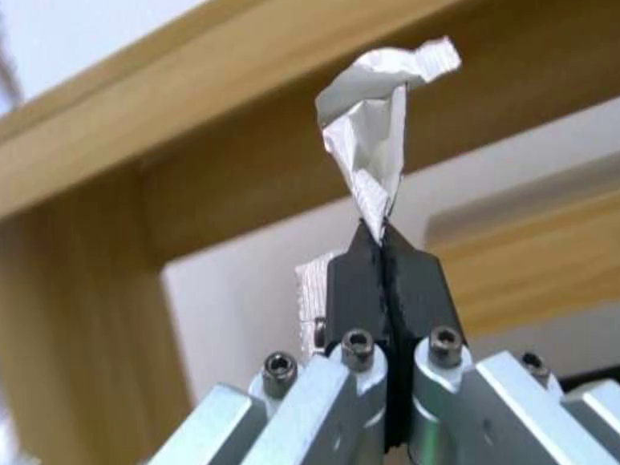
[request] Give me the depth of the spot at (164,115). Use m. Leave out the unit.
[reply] 0.229
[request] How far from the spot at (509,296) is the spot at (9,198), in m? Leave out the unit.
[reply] 0.470
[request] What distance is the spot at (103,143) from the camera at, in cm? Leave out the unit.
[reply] 23.4
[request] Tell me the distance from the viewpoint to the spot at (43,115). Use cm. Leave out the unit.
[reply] 24.1
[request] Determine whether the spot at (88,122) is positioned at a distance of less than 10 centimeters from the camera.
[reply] No.
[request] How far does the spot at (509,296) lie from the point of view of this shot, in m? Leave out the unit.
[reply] 0.446
